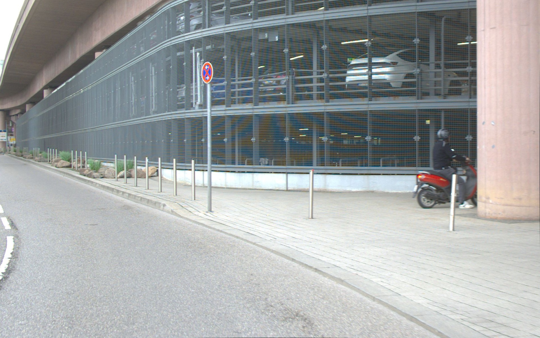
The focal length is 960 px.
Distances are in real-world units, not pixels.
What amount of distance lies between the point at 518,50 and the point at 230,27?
15082 mm

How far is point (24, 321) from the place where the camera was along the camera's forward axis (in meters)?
8.28

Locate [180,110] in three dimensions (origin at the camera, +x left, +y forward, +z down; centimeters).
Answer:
(311, 3431, -195)

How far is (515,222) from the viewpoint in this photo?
1661 cm

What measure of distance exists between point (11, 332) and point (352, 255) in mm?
5401

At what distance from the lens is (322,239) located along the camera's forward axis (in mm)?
14239

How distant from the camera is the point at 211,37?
3165 centimetres

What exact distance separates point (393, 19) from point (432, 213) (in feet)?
32.8

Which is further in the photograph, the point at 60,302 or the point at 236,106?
the point at 236,106

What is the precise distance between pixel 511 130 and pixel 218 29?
15907 millimetres

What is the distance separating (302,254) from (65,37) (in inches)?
2743

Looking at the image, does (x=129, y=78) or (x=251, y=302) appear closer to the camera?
(x=251, y=302)

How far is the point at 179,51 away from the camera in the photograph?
34.2m

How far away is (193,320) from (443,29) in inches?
921

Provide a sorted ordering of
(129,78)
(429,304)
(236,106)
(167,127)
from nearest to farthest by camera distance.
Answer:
(429,304), (236,106), (167,127), (129,78)

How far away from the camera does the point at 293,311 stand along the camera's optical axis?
8506 millimetres

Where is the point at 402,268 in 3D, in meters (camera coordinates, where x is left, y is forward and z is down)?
(-1.52, 10.87, 1.15)

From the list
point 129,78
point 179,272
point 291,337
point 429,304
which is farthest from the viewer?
point 129,78

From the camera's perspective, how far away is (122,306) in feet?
29.2

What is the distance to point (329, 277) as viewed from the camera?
34.5 feet

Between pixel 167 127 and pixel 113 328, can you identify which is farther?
pixel 167 127

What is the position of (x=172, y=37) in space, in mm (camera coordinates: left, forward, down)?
(3501, 35295, -4666)

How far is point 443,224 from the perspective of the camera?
1640cm
